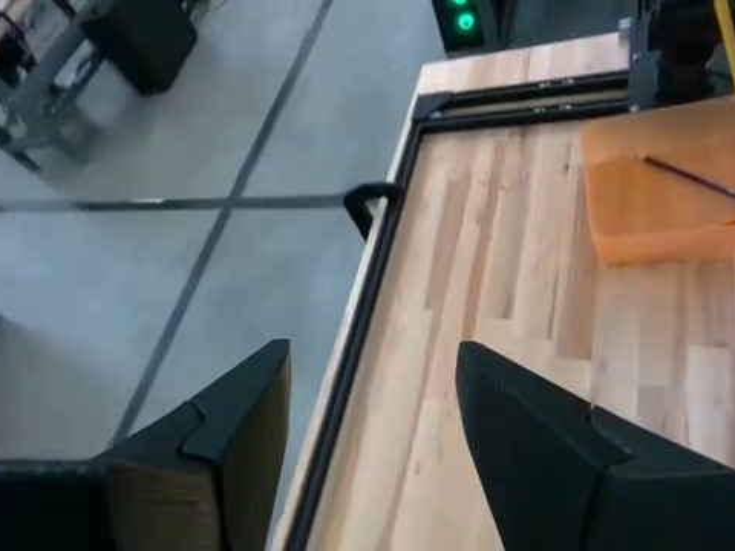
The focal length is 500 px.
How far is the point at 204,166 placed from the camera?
2702 millimetres

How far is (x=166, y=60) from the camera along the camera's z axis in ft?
11.016

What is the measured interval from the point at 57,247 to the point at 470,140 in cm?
283.6

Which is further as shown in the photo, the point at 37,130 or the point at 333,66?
the point at 37,130

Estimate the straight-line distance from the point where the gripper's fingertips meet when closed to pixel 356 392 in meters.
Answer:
0.546

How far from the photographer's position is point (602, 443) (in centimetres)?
6.6

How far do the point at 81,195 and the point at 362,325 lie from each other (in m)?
3.025

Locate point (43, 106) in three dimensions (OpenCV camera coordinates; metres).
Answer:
(-2.158, -1.128, 3.158)

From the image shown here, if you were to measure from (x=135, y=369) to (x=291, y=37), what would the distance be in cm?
224.9

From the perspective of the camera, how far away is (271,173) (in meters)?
2.427

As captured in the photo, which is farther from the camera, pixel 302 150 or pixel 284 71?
pixel 284 71

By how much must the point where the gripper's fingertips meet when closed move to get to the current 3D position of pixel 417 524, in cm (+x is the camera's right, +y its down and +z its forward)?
(4.9, 24.7, 42.1)

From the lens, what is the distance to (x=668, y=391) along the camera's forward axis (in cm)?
51.9

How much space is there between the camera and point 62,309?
246.9 centimetres

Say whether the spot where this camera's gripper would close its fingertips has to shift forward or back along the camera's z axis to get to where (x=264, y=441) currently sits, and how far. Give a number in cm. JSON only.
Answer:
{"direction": "back", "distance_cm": 3.2}

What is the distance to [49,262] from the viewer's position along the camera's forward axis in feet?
9.018

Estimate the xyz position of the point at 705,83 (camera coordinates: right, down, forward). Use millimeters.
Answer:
(421, -240, 644)

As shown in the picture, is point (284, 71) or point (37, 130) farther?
point (37, 130)

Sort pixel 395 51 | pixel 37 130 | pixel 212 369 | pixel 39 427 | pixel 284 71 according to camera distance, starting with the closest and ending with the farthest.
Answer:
pixel 212 369
pixel 39 427
pixel 395 51
pixel 284 71
pixel 37 130

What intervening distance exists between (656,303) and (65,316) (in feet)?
8.656

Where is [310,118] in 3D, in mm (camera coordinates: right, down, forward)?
(-302, -813, 2565)

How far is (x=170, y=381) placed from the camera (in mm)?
1932

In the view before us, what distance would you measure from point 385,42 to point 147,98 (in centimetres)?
181.3

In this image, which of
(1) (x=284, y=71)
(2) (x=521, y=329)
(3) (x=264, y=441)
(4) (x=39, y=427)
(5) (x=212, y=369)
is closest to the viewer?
(3) (x=264, y=441)

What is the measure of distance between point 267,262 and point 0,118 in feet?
8.629

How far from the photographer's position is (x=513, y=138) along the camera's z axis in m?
0.776

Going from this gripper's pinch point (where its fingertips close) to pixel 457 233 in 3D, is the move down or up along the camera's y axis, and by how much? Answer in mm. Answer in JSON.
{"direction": "up", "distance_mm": 80}
